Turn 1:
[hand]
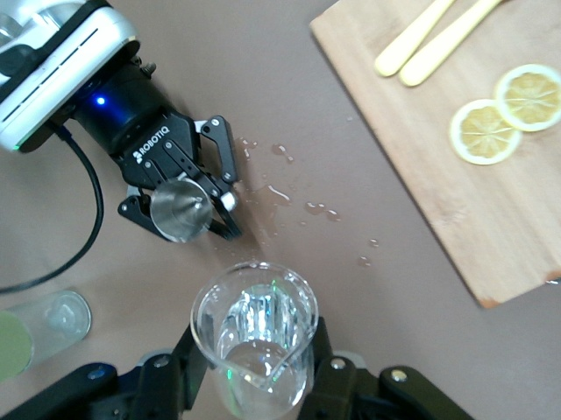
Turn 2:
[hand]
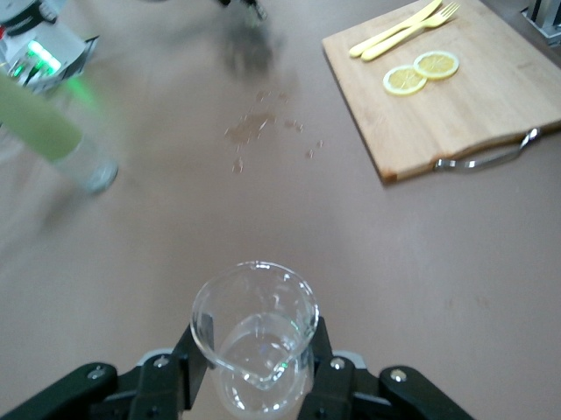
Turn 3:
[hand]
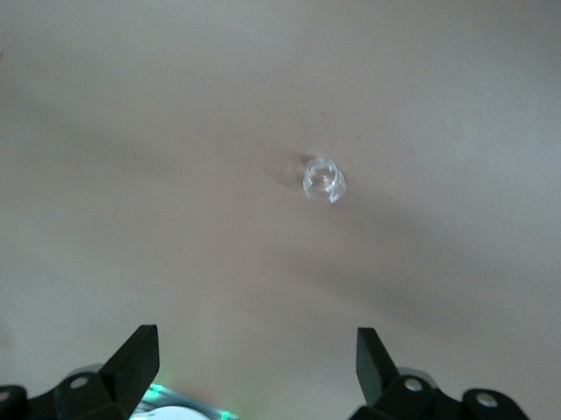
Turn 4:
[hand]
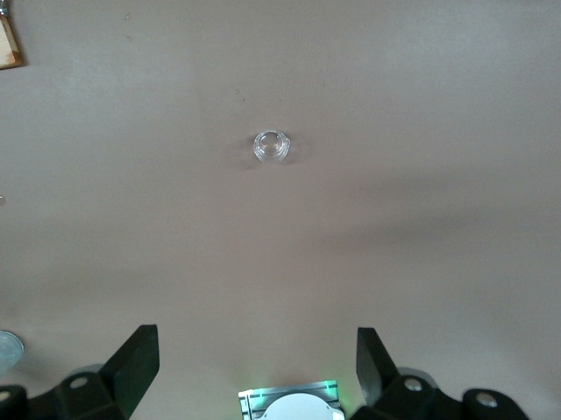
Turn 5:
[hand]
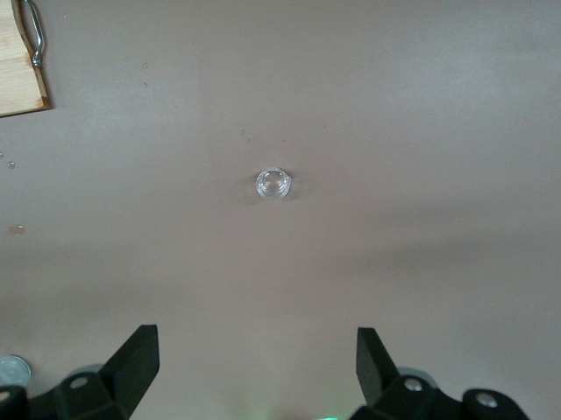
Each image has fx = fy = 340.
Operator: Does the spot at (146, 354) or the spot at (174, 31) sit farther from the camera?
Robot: spot at (174, 31)
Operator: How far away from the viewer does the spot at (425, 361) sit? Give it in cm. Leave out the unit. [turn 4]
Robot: 66.4
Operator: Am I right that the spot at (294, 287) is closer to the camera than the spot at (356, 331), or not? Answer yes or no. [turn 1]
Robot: yes
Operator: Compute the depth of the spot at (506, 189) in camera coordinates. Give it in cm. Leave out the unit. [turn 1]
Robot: 30.8
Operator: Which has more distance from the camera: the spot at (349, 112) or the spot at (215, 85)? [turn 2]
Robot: spot at (215, 85)
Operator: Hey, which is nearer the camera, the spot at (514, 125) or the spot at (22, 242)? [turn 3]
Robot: spot at (514, 125)
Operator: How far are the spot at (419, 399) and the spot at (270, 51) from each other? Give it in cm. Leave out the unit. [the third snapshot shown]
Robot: 40.1
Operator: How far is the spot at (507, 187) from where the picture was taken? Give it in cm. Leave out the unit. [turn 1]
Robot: 30.8
